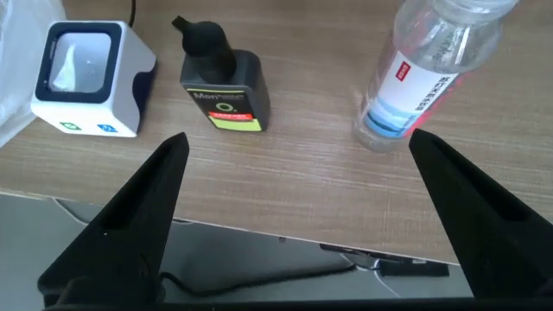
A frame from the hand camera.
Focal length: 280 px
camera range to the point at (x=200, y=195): 316 millimeters
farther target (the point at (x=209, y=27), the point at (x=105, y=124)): the point at (x=105, y=124)
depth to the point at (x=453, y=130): 316 millimeters
